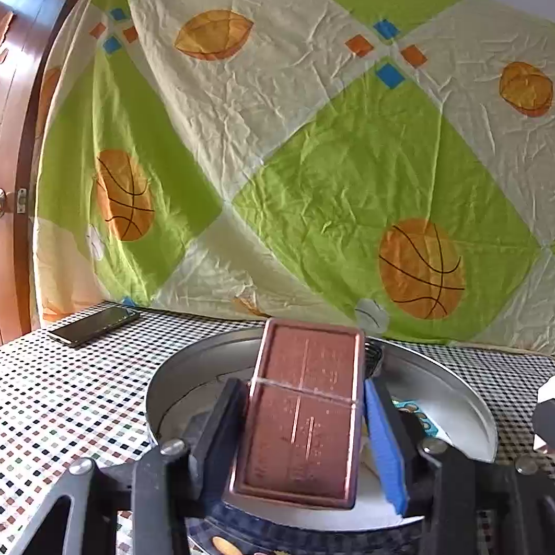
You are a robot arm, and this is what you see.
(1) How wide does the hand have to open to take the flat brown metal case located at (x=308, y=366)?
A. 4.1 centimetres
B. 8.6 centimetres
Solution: A.
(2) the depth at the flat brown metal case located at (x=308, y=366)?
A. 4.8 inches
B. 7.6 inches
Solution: A.
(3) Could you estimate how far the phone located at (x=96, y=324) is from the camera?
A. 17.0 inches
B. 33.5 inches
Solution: A.
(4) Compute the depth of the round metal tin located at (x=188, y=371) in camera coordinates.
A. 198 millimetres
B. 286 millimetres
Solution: B.
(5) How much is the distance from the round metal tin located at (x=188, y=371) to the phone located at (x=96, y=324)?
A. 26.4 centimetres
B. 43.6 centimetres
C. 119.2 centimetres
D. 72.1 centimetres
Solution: A.
